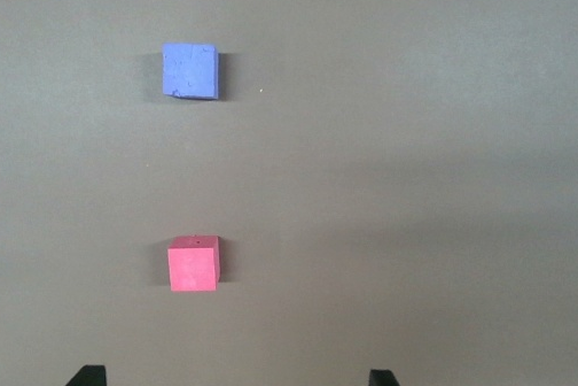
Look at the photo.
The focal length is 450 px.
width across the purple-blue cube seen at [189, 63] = 6.4 centimeters
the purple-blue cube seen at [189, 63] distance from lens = 52.3 centimeters
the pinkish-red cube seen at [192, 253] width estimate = 6.5 centimeters
